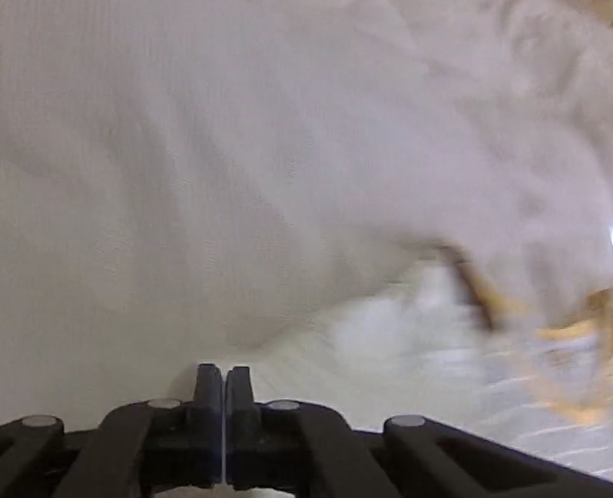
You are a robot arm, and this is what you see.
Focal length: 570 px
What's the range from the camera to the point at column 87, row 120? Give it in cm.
23.7 centimeters
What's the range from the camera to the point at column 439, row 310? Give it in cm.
33.1 centimeters
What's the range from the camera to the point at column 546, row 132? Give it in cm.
69.5 centimeters
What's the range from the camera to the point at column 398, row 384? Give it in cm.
27.8 centimeters
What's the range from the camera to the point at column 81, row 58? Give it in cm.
25.3 centimeters
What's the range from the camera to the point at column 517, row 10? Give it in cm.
99.5 centimeters
